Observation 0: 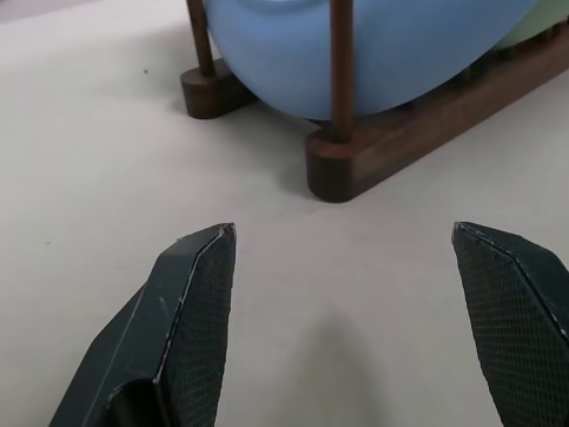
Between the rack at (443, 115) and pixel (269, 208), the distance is 3.5 inches.
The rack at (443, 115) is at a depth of 7.9 inches.
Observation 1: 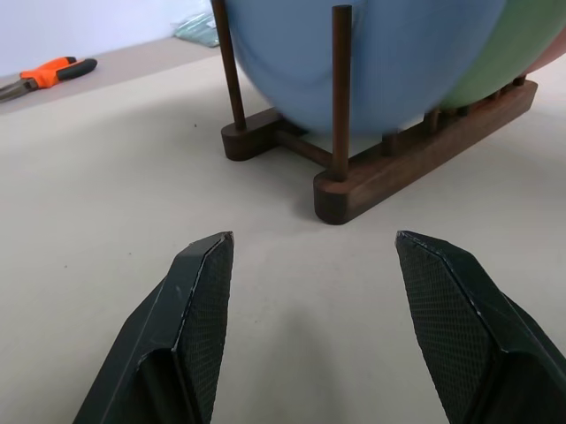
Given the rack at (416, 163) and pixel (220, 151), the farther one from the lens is pixel (220, 151).
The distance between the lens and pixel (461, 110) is 8.9 inches.
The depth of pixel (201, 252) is 3.2 inches.
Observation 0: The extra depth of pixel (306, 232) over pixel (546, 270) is 3.9 inches.
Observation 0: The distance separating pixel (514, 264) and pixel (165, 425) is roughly 2.3 inches.
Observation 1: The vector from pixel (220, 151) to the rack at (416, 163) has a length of 5.5 inches.
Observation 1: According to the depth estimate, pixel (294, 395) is 4.5 inches from the camera.
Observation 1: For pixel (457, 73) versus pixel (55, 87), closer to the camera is pixel (457, 73).
